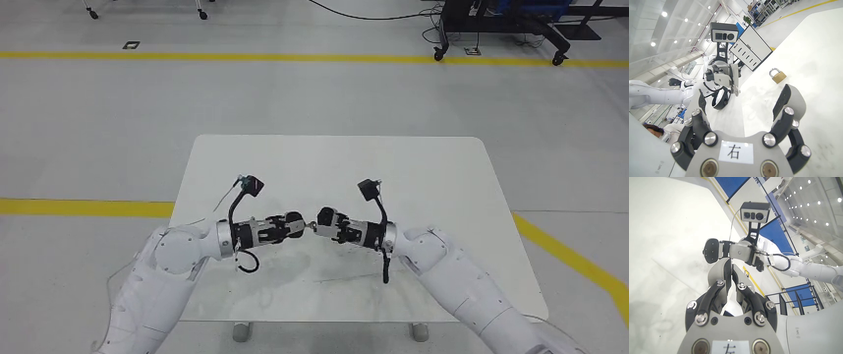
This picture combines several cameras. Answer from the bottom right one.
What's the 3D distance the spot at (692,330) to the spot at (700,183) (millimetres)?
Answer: 2863 millimetres.
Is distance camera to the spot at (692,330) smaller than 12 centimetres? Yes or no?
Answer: Yes.
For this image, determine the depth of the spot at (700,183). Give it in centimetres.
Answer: 184.7 centimetres.
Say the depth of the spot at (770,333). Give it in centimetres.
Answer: 6.2 centimetres.
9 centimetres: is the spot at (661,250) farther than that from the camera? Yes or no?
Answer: Yes.
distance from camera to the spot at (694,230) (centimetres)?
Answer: 33.4 centimetres.
